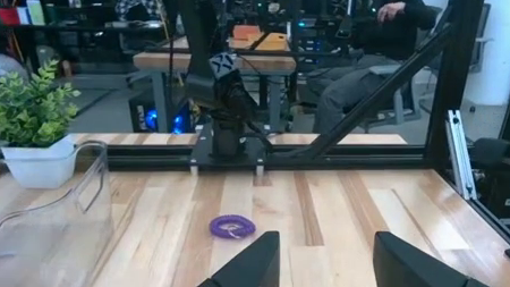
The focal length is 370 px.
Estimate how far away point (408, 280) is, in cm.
8.1
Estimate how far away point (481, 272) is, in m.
0.40
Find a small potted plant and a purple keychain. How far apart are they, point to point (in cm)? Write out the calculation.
Small potted plant: at (33, 112), depth ≈ 49.2 cm
Purple keychain: at (234, 227), depth ≈ 46.7 cm
Difference in the image plane ≈ 31.5 cm
Depth difference = 49.2 − 46.7 = 2.5 cm
Distance = √(difference in the image plane² + depth difference²) = √(31.5² + 2.5²) = 31.6 cm
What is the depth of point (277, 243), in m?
0.10
